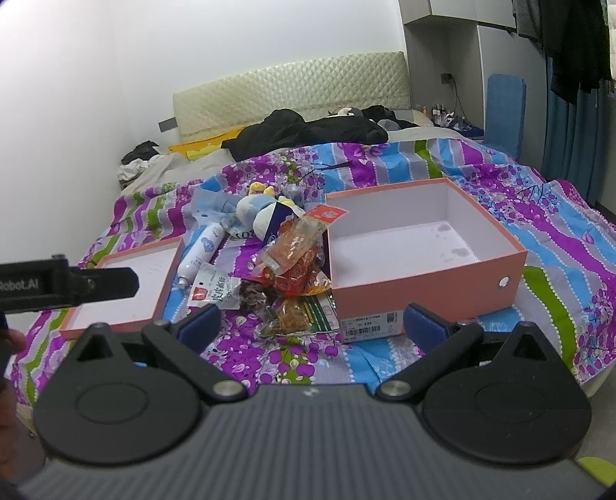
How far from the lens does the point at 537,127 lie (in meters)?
1.666

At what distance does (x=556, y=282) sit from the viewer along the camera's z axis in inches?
15.88

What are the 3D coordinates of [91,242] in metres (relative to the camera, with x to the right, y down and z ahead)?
(-1.410, 0.027, 1.422)

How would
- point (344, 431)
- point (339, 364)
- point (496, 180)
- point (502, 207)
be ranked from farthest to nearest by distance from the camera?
point (496, 180) > point (502, 207) > point (339, 364) > point (344, 431)

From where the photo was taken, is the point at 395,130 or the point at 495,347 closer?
the point at 495,347

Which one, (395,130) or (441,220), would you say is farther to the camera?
(395,130)

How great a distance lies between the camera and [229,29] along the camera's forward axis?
1.701m

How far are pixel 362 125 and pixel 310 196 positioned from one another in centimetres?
49.3

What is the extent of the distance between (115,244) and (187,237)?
1.110ft

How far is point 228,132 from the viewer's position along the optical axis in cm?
200.4

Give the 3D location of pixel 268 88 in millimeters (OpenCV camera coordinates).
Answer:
(-329, -1124, 1914)

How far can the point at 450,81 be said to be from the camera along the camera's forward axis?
6.210ft

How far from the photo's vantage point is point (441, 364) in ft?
0.210

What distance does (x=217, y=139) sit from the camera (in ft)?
6.436

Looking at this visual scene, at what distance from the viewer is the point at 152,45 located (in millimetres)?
1677

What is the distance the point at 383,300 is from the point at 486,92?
6.397 ft

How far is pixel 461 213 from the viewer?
589 mm

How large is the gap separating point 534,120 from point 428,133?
1.403m

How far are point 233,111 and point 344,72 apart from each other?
0.890m

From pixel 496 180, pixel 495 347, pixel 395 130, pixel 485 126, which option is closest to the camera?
pixel 495 347

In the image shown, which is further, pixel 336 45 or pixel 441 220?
pixel 336 45

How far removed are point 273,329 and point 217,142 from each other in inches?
70.83

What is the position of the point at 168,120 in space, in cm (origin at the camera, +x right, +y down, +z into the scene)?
(-120.6, -98.9, 203.3)
